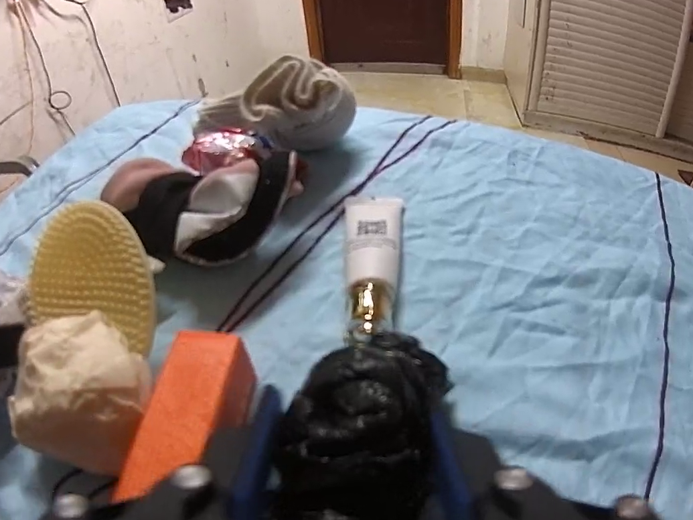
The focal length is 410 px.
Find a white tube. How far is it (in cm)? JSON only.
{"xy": [375, 220], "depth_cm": 18.1}
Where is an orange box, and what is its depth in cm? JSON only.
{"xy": [203, 390], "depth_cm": 11.5}
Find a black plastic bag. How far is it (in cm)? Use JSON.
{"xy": [352, 460], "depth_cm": 9.4}
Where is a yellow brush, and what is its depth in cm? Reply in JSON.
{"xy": [88, 266], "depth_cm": 13.7}
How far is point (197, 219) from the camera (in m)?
0.155
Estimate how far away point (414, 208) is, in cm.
19.8
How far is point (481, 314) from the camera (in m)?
0.156
